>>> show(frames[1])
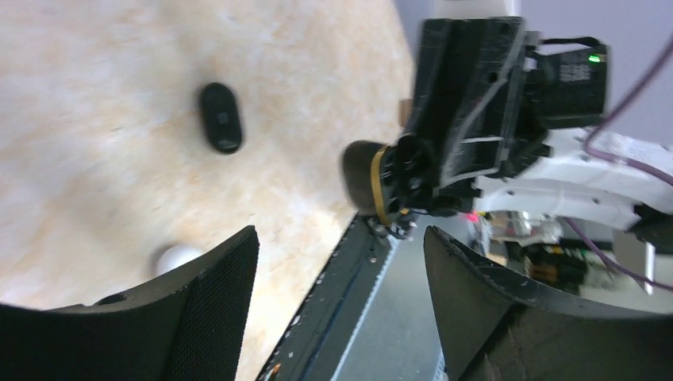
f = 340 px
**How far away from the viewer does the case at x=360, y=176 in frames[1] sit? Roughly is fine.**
183 millimetres

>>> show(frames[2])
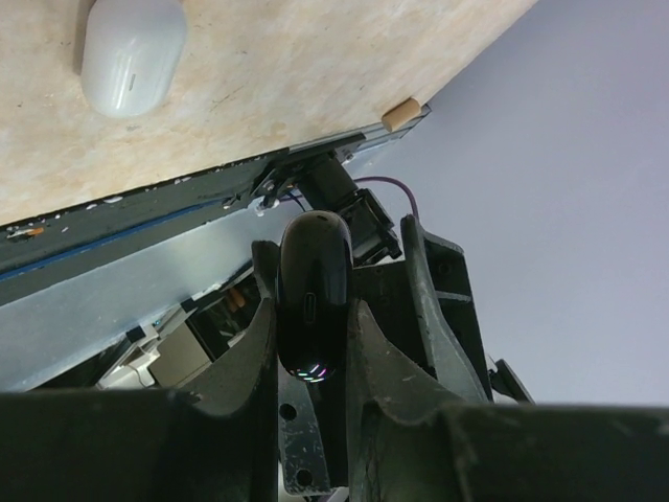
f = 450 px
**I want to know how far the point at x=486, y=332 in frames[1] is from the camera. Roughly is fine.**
83 millimetres

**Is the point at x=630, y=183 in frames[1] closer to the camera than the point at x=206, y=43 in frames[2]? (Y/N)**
N

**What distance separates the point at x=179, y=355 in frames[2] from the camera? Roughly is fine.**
4495 millimetres

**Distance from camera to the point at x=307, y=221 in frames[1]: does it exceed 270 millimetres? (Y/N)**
Y

